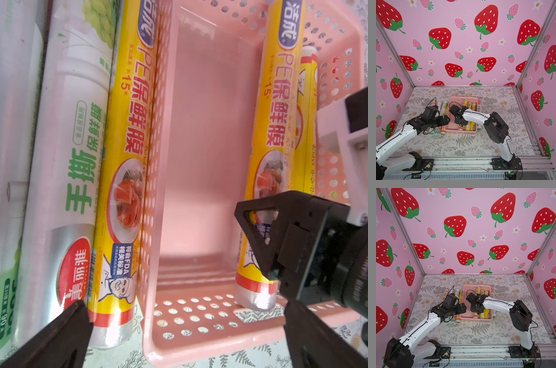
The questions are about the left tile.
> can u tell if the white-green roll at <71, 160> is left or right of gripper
Left
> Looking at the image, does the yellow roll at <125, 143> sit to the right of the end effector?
Nope
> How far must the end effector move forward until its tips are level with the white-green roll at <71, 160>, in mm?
Roughly 83 mm
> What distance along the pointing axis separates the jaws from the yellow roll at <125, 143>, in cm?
Roughly 11.1 cm
